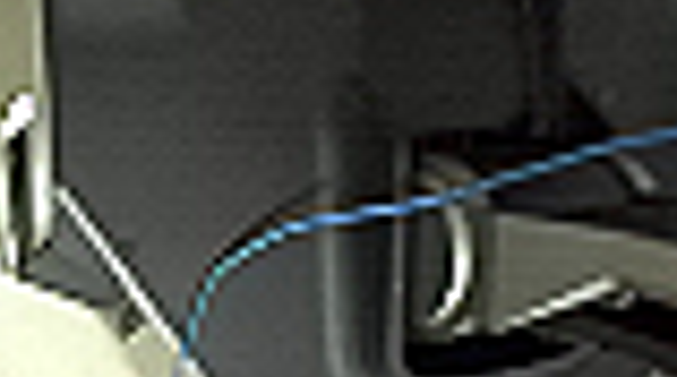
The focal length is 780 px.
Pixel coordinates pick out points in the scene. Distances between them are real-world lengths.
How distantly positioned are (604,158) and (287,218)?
0.708 feet

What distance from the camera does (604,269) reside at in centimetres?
41.9

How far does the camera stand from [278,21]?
1.710ft

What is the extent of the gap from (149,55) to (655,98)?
463mm

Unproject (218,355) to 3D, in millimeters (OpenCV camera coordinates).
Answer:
(-79, 110, 502)

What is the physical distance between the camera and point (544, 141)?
62.2 centimetres

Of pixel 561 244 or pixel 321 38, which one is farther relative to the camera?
pixel 321 38

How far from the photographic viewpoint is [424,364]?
1.885 feet

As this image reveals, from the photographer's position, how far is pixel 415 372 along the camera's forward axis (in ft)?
1.83

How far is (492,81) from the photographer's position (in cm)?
65.9

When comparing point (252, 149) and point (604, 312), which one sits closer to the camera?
point (604, 312)

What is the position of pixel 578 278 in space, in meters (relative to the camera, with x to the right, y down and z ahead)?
(0.127, 0.049, 0.432)

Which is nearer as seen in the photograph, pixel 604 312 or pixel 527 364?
pixel 604 312

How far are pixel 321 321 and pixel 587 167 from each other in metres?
0.21

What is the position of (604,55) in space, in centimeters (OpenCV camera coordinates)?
(22.1, -11.2, 68.8)

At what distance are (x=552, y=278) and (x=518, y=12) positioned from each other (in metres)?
0.31

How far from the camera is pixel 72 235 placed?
465 millimetres

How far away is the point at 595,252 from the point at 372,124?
172mm

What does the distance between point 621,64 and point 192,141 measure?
39.9cm

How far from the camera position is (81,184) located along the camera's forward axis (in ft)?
1.51

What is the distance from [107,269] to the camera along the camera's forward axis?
1.566ft
